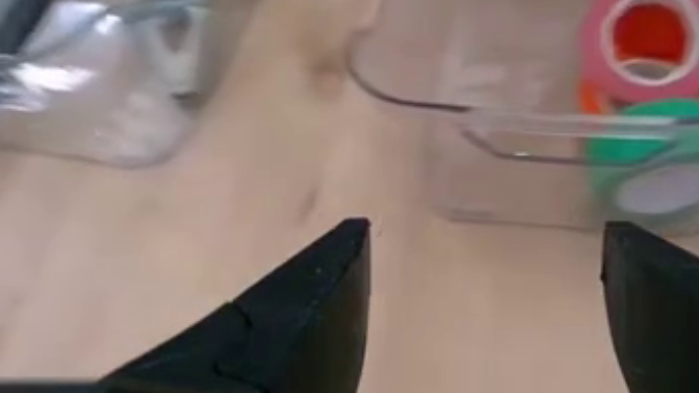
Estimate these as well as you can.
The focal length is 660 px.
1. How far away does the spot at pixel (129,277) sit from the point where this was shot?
Around 0.351 meters
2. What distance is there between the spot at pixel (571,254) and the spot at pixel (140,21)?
Around 0.289 meters
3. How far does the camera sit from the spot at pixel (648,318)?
Around 0.086 meters
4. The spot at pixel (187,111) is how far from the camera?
Around 0.398 meters
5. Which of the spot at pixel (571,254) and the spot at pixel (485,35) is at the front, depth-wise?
The spot at pixel (571,254)
